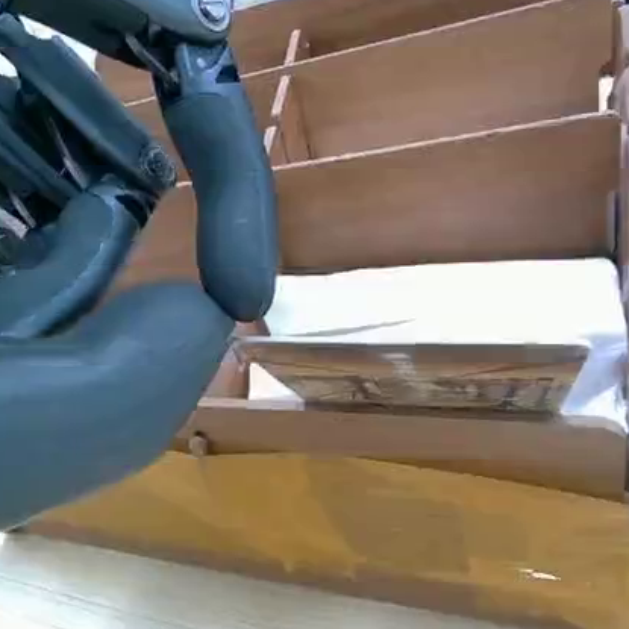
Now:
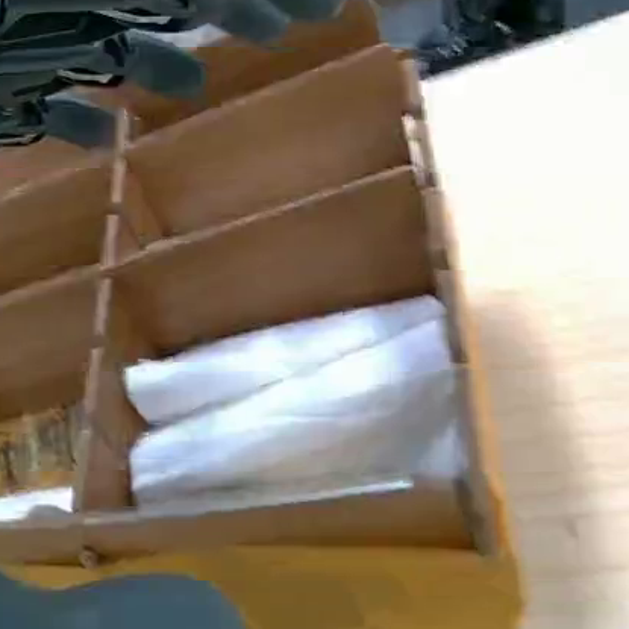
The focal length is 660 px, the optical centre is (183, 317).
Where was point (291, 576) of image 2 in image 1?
[406, 502]
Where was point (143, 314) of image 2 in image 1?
[284, 229]
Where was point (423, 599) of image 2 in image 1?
[545, 552]
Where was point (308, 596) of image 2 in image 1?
[417, 527]
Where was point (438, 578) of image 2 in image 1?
[571, 531]
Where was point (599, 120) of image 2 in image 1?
out of view
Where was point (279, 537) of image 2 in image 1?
[408, 455]
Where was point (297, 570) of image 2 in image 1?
[415, 496]
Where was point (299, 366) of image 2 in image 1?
[444, 303]
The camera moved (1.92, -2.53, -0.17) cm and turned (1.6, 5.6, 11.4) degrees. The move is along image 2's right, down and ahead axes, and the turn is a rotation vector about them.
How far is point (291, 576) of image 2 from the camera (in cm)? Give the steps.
Same point in image 1: (406, 502)
Lens distortion: small
With the camera's turn undone = (406, 502) rotated by (-1.6, -5.6, -11.4) degrees = (371, 476)
Shift in y = 476 - 576 = -100 px
Pixels from centre = 476 - 317 = 159 px
Depth = (focal length × move down - pixels from centre × move ahead) / shift = (660 × (-2.53) - 159 × (-0.17)) / (-100) = (-1669.8 - (-27.03)) / (-100) = -1642.77 / (-100) = 16.4 cm
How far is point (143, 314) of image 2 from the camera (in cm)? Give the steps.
Same point in image 1: (284, 229)
Lens distortion: small
With the camera's turn undone = (284, 229) rotated by (-1.6, -5.6, -11.4) degrees = (202, 237)
Shift in y = 237 - 314 = -77 px
Pixels from centre = 237 - 317 = -80 px
Depth = (focal length × move down - pixels from centre × move ahead) / shift = (660 × (-2.53) - (-80) × (-0.17)) / (-77) = (-1669.8 - 13.6) / (-77) = -1683.4 / (-77) = 21.9 cm
